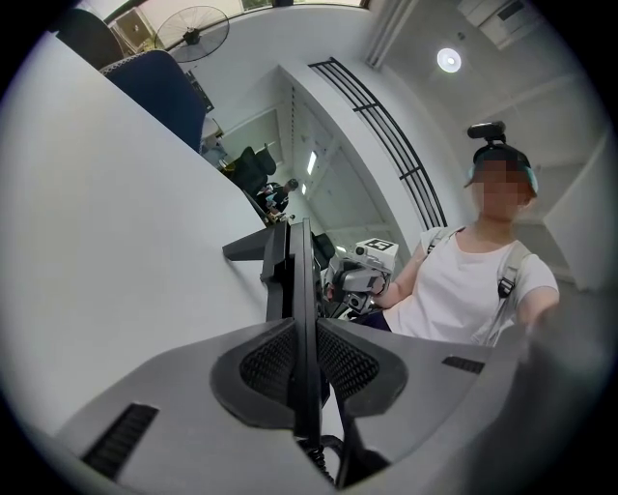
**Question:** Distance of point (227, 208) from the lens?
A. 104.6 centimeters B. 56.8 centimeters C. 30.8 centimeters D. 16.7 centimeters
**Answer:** C

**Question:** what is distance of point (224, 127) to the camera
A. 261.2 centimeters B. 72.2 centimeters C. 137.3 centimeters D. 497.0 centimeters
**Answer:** A

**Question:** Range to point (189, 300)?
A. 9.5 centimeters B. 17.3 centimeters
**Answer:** A

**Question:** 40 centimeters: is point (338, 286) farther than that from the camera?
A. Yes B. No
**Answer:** B

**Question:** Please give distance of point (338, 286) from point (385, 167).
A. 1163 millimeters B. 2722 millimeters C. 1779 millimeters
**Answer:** B

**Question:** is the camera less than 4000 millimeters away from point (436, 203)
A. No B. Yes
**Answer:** B

